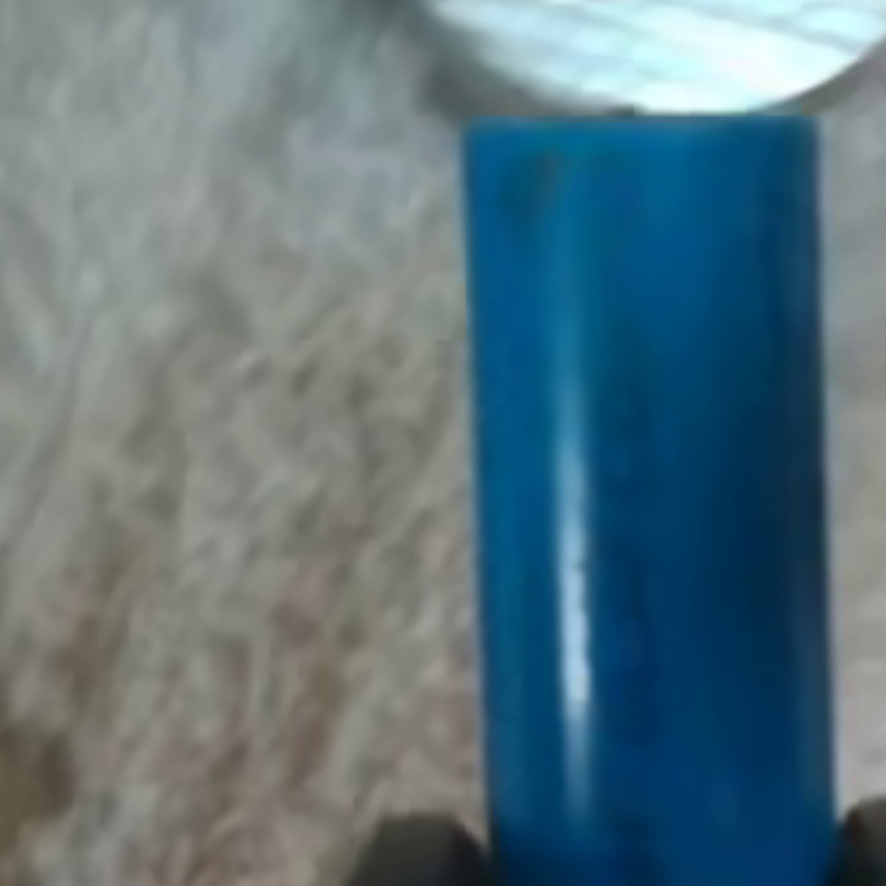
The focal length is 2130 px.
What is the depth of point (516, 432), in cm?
9.2
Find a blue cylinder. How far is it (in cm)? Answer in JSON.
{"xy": [642, 250], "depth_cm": 8.8}
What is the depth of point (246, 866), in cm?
19.5
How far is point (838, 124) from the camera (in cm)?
20.1
